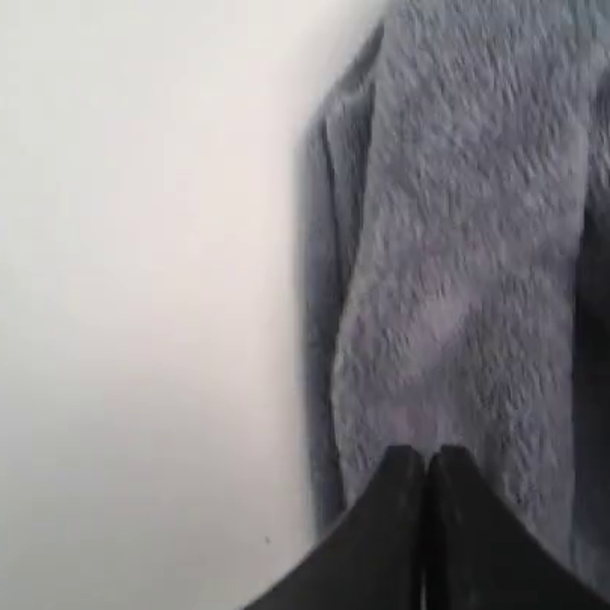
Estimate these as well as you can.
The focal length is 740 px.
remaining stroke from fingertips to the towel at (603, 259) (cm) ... 8.1
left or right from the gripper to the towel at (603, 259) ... right
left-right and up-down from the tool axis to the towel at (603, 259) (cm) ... right by 4.7, then up by 2.5
